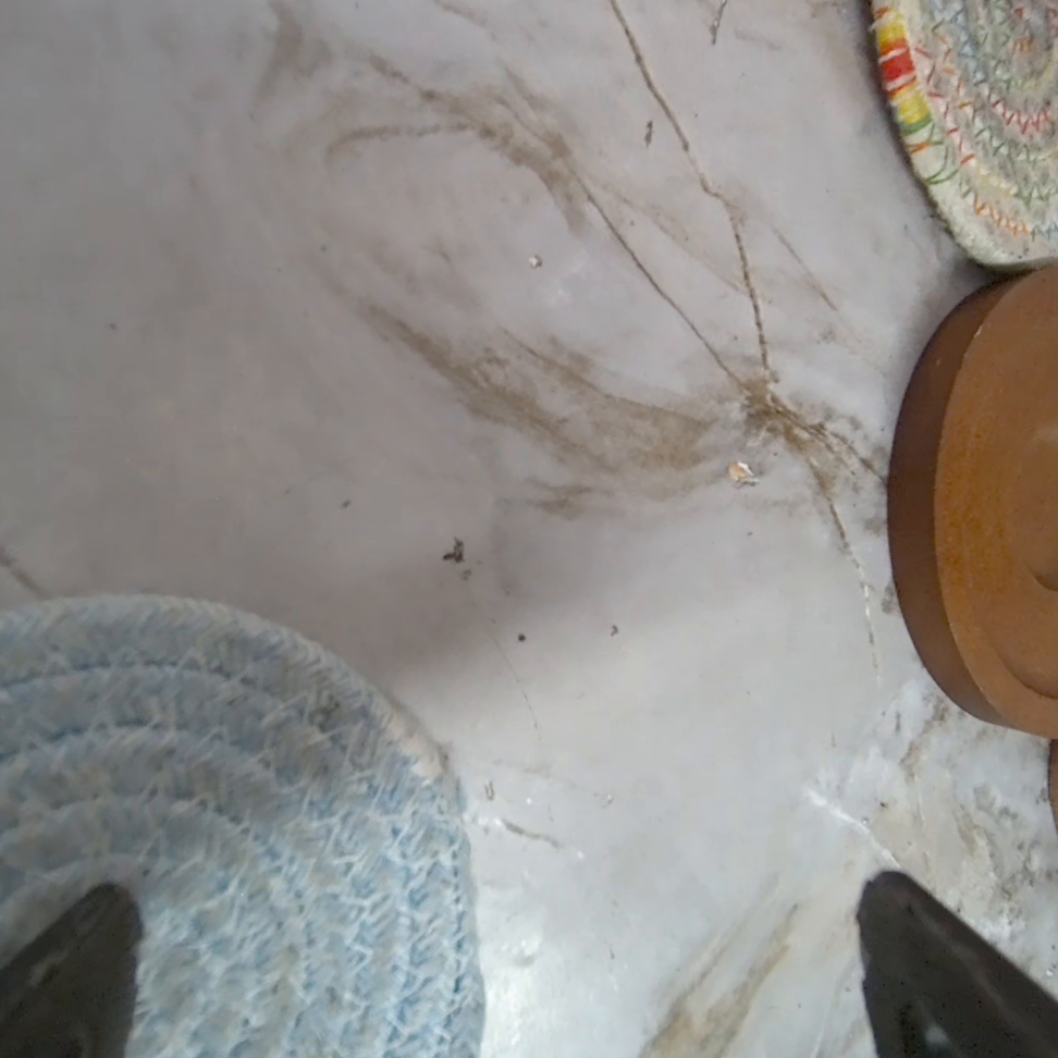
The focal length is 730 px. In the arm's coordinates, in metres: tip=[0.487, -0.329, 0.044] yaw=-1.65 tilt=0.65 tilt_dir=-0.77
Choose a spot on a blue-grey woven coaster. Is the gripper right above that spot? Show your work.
Blue-grey woven coaster: at (154, 745)
Where the gripper would land: (420, 861)
Error right in the picture ≈ -0.039 m
Error up in the picture ≈ 0.022 m
Picture right, in the arm's axes = (cos(yaw), sin(yaw)) = (cos(-1.65), sin(-1.65)) = (-0.079, -0.997)
Picture up, in the arm's axes = (-sin(yaw), cos(yaw)) = (0.997, -0.079)
Move = error right × picture right + error up × picture up = -0.039 × (-0.079, -0.997) + 0.022 × (0.997, -0.079) = (0.025, 0.037) m
Goal = tip + move = (0.487, -0.329) + (0.025, 0.037) = (0.512, -0.292) m
Length of the move = √(0.025² + 0.037²) = 0.045 m
Lined up (within 0.02 m)? 0.045 ≥ 0.02, so no
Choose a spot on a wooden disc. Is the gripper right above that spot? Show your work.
Wooden disc: at (1040, 455)
Where the gripper would land: (420, 861)
Error right in the picture ≈ 0.166 m
Error up in the picture ≈ 0.065 m
Picture right, in the arm's axes = (cos(yaw), sin(yaw)) = (cos(-1.65), sin(-1.65)) = (-0.079, -0.997)
Picture up, in the arm's axes = (-sin(yaw), cos(yaw)) = (0.997, -0.079)
Move = error right × picture right + error up × picture up = 0.166 × (-0.079, -0.997) + 0.065 × (0.997, -0.079) = (0.052, -0.171) m
Goal = tip + move = (0.487, -0.329) + (0.052, -0.171) = (0.539, -0.500) m
Length of the move = √(0.052² + (-0.171)²) = 0.179 m
Lined up (within 0.02 m)? 0.179 ≥ 0.02, so no
